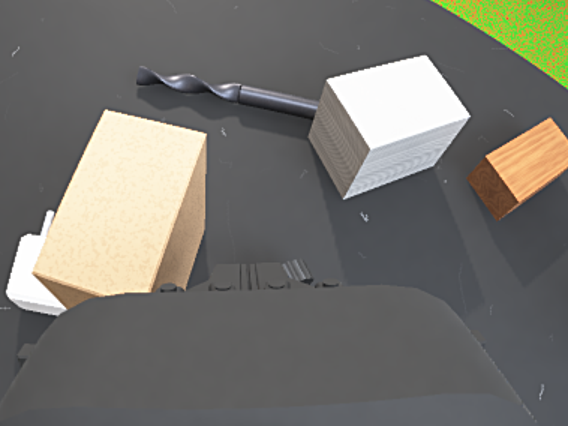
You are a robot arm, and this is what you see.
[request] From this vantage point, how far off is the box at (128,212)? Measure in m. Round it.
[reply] 0.16 metres
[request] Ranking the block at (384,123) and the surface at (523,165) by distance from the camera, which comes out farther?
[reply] The surface at (523,165)
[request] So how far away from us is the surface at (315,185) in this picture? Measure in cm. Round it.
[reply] 27 centimetres
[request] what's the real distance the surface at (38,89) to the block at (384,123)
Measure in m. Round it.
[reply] 0.21 metres
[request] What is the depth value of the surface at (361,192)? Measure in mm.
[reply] 277 millimetres
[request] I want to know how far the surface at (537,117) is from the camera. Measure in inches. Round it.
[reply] 13 inches
